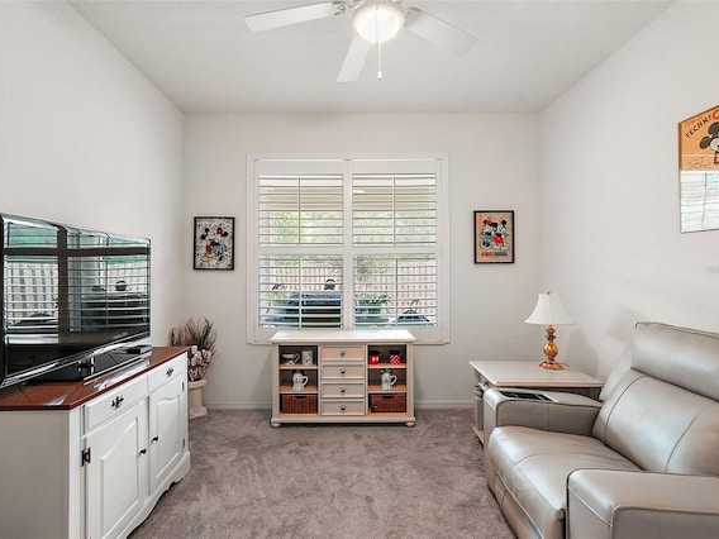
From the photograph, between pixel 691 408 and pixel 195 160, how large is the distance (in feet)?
12.8

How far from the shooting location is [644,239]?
8.52 ft

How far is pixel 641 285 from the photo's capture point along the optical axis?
263 cm

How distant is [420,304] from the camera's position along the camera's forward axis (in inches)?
152

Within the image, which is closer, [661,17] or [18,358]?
[18,358]

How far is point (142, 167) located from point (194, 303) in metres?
1.32

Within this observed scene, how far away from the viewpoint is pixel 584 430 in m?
2.23

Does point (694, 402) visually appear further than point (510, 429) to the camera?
No

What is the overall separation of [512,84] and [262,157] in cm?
222

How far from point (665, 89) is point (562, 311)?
1503mm

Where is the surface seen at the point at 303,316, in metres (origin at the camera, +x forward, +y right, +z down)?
(3.80, -0.53, 0.44)

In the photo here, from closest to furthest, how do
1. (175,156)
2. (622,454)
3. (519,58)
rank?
(622,454)
(519,58)
(175,156)

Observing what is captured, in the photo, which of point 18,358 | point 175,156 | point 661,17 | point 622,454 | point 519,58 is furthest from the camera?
point 175,156

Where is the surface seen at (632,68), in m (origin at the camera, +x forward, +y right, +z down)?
(2.68, 1.75, -1.29)

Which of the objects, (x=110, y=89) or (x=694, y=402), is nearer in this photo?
(x=694, y=402)

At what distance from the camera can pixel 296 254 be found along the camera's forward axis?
3834 millimetres

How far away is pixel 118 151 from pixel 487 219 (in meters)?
3.09

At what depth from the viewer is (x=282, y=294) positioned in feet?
12.5

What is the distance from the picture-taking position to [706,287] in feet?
7.09

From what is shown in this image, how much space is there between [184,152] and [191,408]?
7.65 feet

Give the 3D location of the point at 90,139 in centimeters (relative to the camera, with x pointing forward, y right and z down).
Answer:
(244, -164, -79)

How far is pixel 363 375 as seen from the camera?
3.36m

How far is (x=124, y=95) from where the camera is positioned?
280 cm
